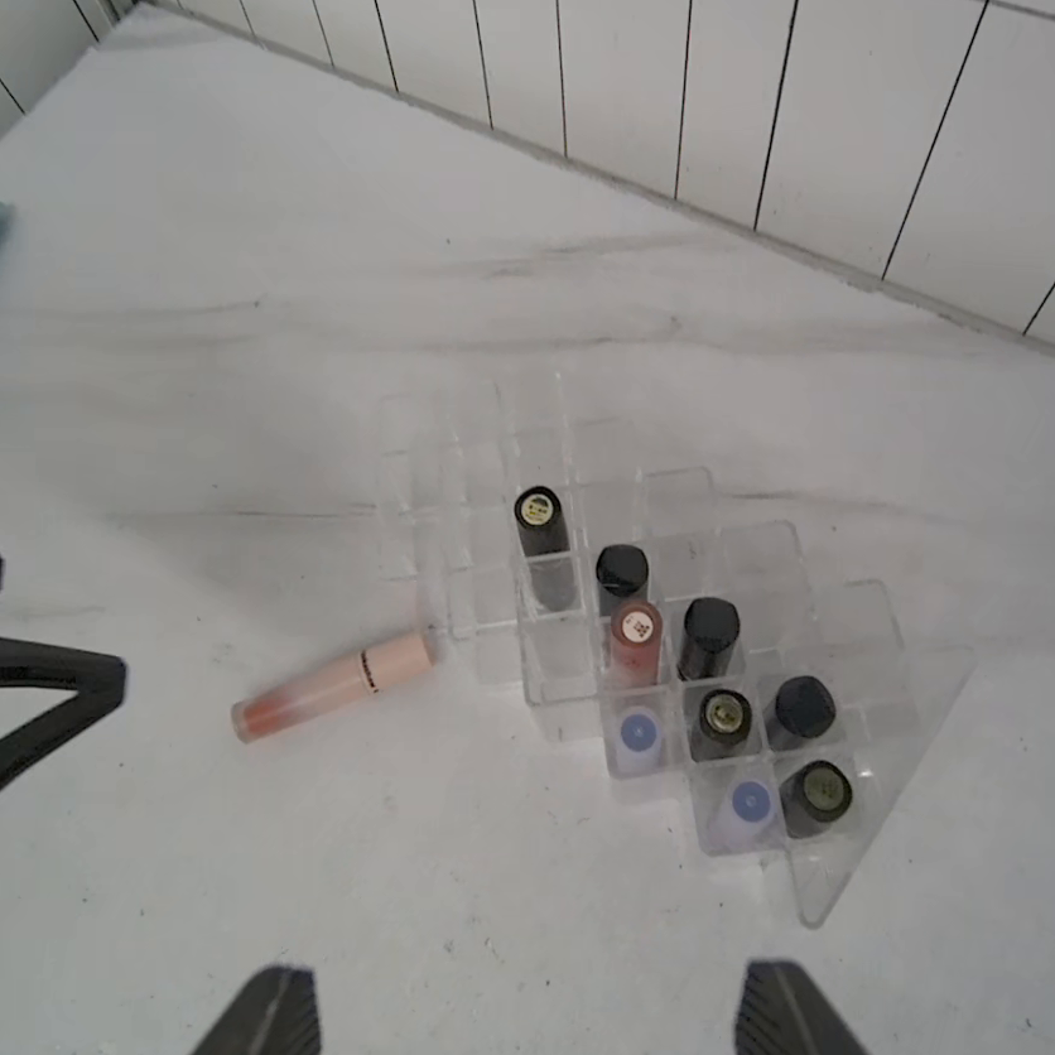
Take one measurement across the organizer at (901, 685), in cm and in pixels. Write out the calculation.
Real span ≈ 13.3 cm
Edges: (553, 739), (716, 497)
Span in pixels = √((716 − 553)² + (739 − 497)²) = 292 px
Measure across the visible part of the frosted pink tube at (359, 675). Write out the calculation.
Real span ≈ 9.3 cm
Edges: (235, 728), (428, 646)
Span in pixels = √((428 − 235)² + (728 − 646)²) = 210 px
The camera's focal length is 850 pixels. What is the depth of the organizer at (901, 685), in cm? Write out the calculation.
Depth = focal length × real span / span in pixels = 850 × 13.3 / 292 = 38.7 cm
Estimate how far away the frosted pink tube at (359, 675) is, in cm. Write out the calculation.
Depth = focal length × real span / span in pixels = 850 × 9.3 / 210 = 37.6 cm
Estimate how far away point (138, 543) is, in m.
0.45
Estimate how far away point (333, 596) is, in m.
0.42
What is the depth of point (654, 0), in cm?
42.6
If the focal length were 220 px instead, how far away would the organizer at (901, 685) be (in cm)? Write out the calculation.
Depth = focal length × real span / span in pixels = 220 × 13.3 / 292 = 10.0 cm
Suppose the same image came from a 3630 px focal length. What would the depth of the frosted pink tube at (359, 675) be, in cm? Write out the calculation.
Depth = focal length × real span / span in pixels = 3630 × 9.3 / 210 = 160.8 cm
